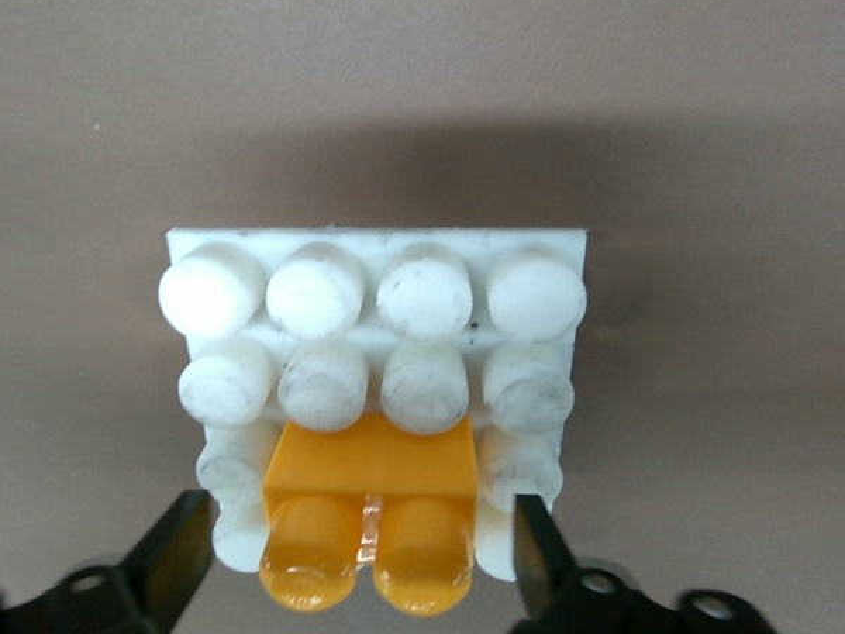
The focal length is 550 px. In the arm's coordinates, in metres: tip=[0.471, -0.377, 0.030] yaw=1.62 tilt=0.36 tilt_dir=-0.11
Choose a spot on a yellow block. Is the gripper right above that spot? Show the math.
Yellow block: pixel (371, 482)
Spot straight below the gripper: (364, 508)
Error right in the picture ≈ 0.003 m
Error up in the picture ≈ 0.015 m
Picture right, in the arm's axes = (cos(yaw), sin(yaw)) = (cos(1.62), sin(1.62)) = (-0.049, 0.999)
Picture up, in the arm's axes = (-sin(yaw), cos(yaw)) = (-0.999, -0.049)
Move = error right · picture right + error up · picture up = 0.003 · (-0.049, 0.999) + 0.015 · (-0.999, -0.049) = (-0.015, 0.002) m
Goal = tip + move = (0.471, -0.377) + (-0.015, 0.002) = (0.456, -0.375) m
Length of the move = √((-0.015)² + 0.002²) = 0.015 m
Lined up (within 0.02 m)? 0.015 < 0.02, so yes
